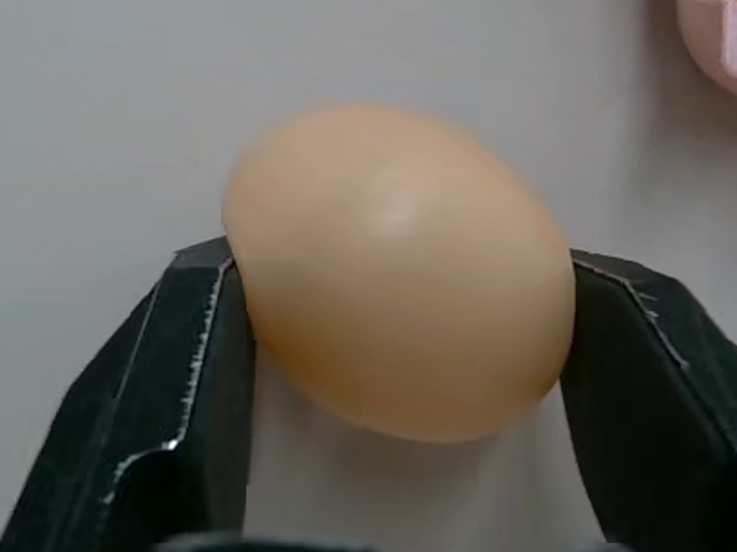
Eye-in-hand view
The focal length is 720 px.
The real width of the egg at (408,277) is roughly 3.8 cm.
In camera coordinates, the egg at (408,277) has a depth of 7.6 cm.
